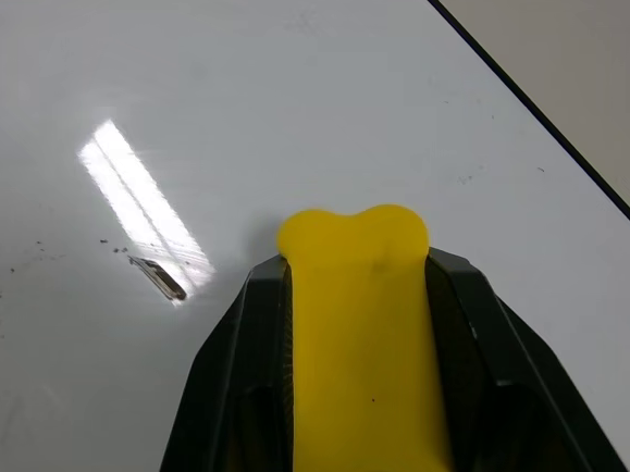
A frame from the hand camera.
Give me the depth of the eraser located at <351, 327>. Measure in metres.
Roughly 0.083 metres.

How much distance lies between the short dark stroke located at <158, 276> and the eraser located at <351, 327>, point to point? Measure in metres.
Roughly 0.054 metres.

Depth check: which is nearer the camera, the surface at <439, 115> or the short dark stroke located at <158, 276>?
The short dark stroke located at <158, 276>.

